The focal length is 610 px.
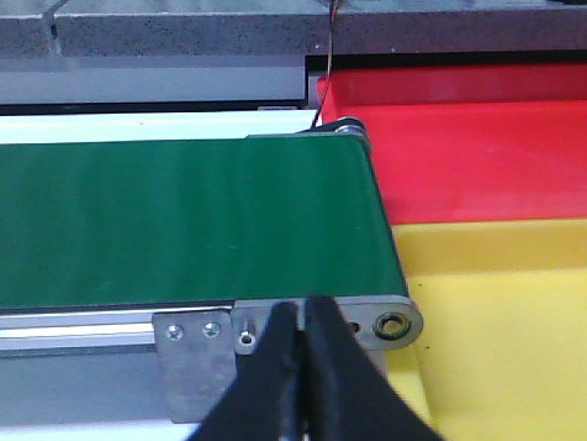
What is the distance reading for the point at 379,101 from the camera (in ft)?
1.895

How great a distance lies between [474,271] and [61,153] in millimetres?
263

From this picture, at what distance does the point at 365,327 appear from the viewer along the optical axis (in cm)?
26.6

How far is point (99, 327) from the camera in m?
0.264

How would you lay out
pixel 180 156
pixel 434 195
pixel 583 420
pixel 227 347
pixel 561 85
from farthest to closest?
pixel 561 85, pixel 434 195, pixel 180 156, pixel 583 420, pixel 227 347

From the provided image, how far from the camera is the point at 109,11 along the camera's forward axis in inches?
20.72

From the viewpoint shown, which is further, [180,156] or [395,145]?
[395,145]

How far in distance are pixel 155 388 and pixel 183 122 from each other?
31.0cm

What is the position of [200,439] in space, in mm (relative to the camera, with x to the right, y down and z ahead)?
(-11, 25, 73)

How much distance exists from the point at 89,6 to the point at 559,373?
1.547 feet

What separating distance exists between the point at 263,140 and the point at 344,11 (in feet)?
0.668

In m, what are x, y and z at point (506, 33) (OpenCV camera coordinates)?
(0.189, -0.165, 0.531)

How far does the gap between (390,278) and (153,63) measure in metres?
0.377

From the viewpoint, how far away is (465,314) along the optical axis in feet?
1.144

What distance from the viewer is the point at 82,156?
1.213 ft

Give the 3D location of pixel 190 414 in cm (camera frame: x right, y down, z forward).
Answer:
(-4.8, 8.9, 29.0)

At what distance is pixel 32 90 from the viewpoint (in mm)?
577

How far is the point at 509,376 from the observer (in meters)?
0.313

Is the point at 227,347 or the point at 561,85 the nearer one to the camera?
the point at 227,347

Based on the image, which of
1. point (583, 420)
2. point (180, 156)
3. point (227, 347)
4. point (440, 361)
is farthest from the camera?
point (180, 156)

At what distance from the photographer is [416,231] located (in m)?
0.368

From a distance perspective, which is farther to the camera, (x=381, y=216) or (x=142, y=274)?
(x=381, y=216)
